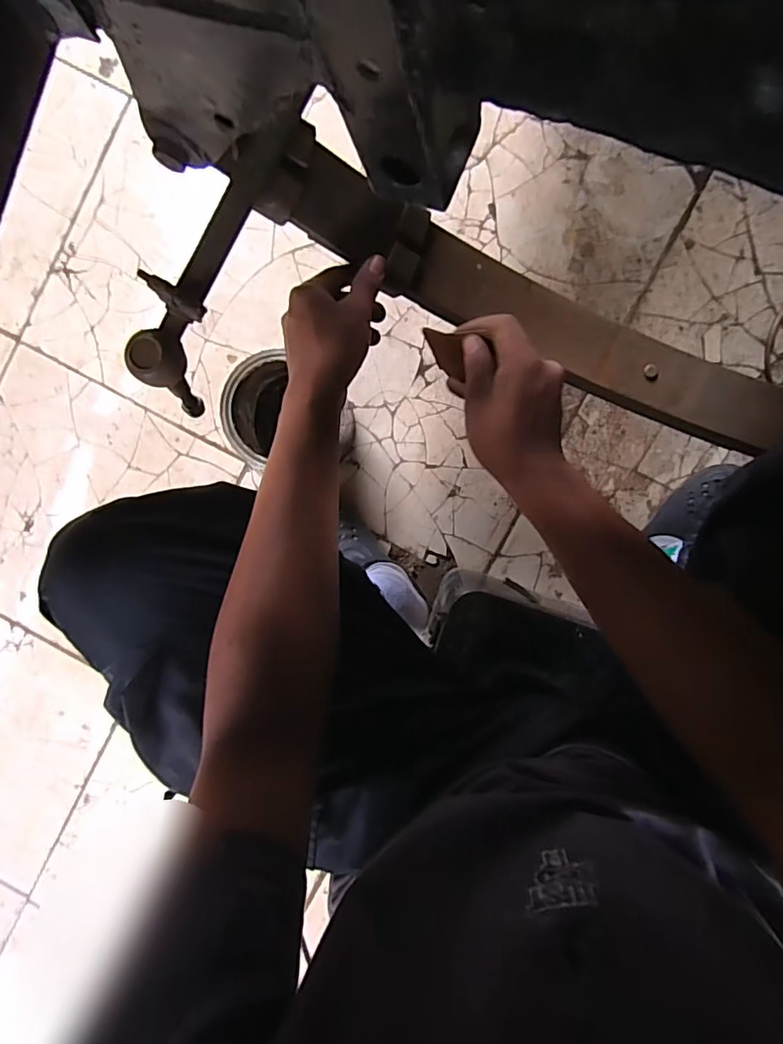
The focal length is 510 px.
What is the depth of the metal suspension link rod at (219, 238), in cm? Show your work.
Edge pixels: (308, 91), (198, 418)
True span ≈ 27.8 cm
Apparent span = √((308 - 198)² + (418 - 91)²) = 345 px
Depth = focal length · true span / apparent span = 510 · 27.8 / 345 = 41.1 cm
